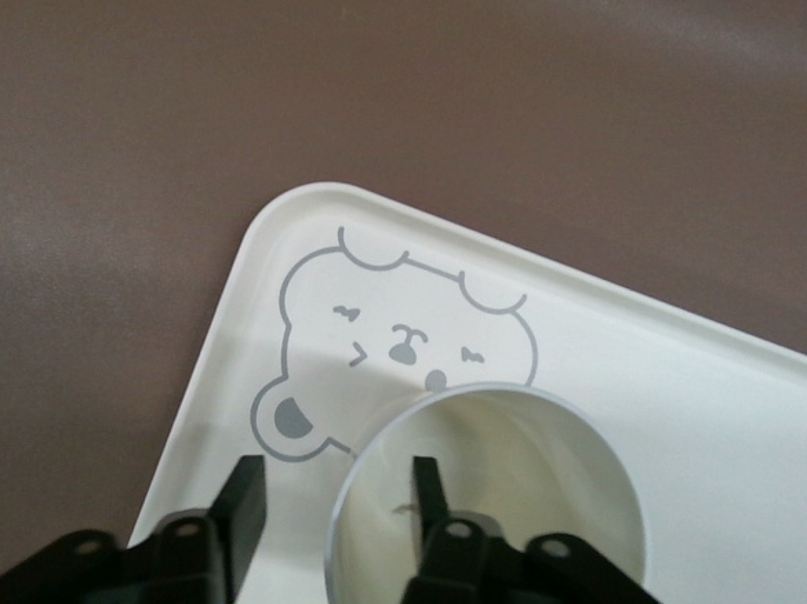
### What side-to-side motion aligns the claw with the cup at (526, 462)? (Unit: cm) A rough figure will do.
My estimate is 6 centimetres right.

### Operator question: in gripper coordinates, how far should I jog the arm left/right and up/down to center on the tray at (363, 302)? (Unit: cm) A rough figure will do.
Shift 1 centimetre right and 6 centimetres up.

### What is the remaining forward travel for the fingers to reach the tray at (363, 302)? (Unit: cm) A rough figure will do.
The tray at (363, 302) is 5 centimetres ahead.

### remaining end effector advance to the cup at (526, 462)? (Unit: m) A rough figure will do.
I'd say 0.02 metres.

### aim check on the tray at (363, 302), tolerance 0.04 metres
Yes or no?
no

